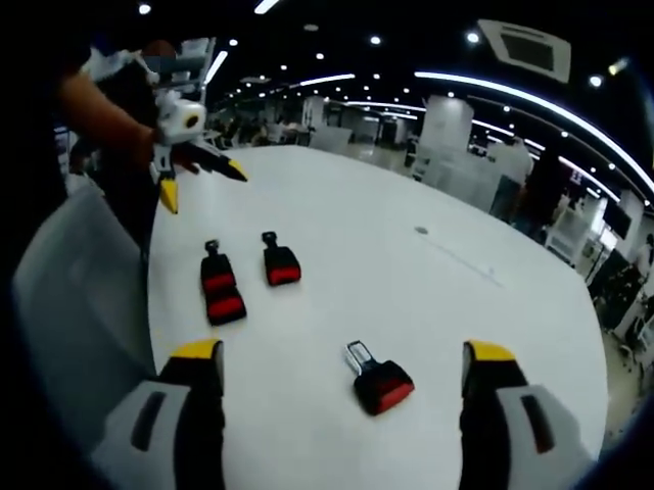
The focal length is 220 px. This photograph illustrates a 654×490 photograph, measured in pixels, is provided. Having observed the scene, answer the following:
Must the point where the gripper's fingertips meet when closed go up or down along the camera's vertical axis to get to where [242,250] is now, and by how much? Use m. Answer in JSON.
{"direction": "up", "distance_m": 0.062}

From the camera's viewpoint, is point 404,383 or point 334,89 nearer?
point 404,383

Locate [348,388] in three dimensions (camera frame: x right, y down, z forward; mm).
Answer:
(15, 141, 188)

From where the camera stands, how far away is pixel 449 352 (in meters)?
0.230

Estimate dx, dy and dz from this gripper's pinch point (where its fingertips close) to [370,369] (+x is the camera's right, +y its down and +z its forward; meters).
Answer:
(0.032, 0.056, 0.065)

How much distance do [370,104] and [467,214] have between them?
553.0 centimetres

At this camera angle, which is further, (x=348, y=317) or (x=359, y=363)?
(x=348, y=317)

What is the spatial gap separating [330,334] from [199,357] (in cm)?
19.8

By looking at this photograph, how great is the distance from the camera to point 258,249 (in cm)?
37.3

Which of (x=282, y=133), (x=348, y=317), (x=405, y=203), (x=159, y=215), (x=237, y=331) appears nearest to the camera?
(x=237, y=331)

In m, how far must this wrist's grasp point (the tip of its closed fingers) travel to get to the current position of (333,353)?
0.111

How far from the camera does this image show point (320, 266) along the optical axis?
35.5 cm

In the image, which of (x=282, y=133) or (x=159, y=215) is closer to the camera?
(x=159, y=215)

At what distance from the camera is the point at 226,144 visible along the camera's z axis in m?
4.111

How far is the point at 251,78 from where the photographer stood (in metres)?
4.139

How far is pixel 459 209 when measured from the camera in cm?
77.6

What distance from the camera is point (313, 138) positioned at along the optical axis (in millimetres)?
1665

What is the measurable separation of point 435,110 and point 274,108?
4161 millimetres

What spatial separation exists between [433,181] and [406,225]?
88.4cm

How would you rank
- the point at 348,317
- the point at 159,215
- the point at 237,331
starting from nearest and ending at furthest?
the point at 237,331 → the point at 348,317 → the point at 159,215

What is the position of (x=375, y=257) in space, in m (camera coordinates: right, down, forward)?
(0.077, 0.014, 0.398)

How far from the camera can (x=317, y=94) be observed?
15.662ft

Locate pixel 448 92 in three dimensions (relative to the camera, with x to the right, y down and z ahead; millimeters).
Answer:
(2641, -3668, 3469)

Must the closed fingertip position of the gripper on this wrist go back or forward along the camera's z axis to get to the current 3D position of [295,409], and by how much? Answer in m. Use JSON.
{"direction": "forward", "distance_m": 0.036}

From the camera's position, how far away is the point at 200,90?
1428mm

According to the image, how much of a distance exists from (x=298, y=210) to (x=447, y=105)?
5284 mm

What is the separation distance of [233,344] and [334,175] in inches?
32.39
